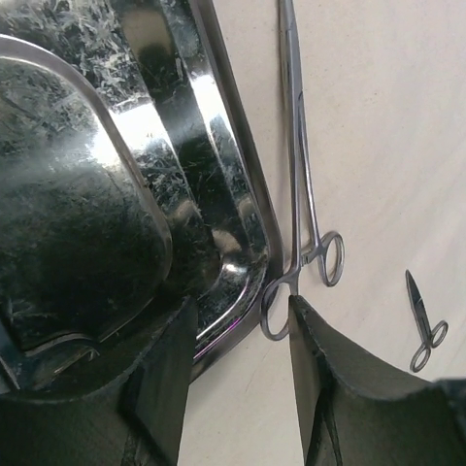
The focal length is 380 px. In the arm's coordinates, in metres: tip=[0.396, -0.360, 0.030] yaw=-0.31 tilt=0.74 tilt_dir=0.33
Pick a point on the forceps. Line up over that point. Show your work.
Forceps: pixel (298, 146)
Where the gripper would land: (227, 285)
Gap right in the image ≈ 0.038 m
Gap up in the image ≈ 0.053 m
Image right, in the arm's axes = (cos(yaw), sin(yaw)) = (cos(-0.31), sin(-0.31)) = (0.952, -0.305)
Image up, in the arm's axes = (-sin(yaw), cos(yaw)) = (0.305, 0.952)
Move = gap right * image right + gap up * image up = 0.038 * (0.952, -0.305) + 0.053 * (0.305, 0.952) = (0.052, 0.039) m
Goal = tip + move = (0.396, -0.360) + (0.052, 0.039) = (0.448, -0.321) m
Length of the move = sqrt(0.052^2 + 0.039^2) = 0.065 m
Lined up already (within 0.02 m)? 0.065 >= 0.02, so no
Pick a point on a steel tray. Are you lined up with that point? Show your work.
Steel tray: pixel (239, 208)
Where the gripper would land: (227, 285)
Gap right in the image ≈ 0.007 m
Gap up in the image ≈ 0.034 m
Image right, in the arm's axes = (cos(yaw), sin(yaw)) = (cos(-0.31), sin(-0.31)) = (0.952, -0.305)
Image up, in the arm's axes = (-sin(yaw), cos(yaw)) = (0.305, 0.952)
Move = gap right * image right + gap up * image up = 0.007 * (0.952, -0.305) + 0.034 * (0.305, 0.952) = (0.017, 0.030) m
Goal = tip + move = (0.396, -0.360) + (0.017, 0.030) = (0.413, -0.330) m
Length of the move = sqrt(0.017^2 + 0.030^2) = 0.034 m
Lined up (within 0.02 m)? 0.034 >= 0.02, so no
